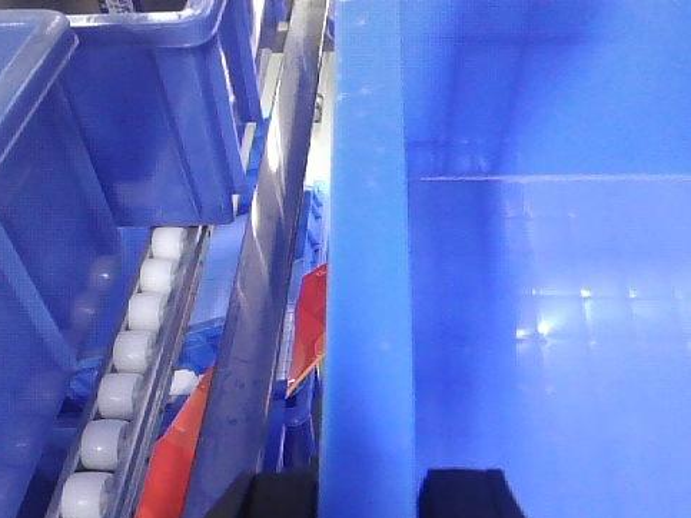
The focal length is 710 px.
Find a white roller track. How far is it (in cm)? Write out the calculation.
Position in the image: (103, 431)
Endpoints: (96, 469), (106, 420)
Apparent span = √((106 - 96)² + (469 - 420)²) = 50 px
True span ≈ 3.1 cm
Distance = focal length · true span / apparent span = 710 · 3.1 / 50 = 44.0 cm
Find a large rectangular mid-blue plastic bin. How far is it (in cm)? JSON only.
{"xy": [603, 359], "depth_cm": 29.7}
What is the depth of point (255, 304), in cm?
43.1
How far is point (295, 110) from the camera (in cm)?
57.2
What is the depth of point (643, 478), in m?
0.272
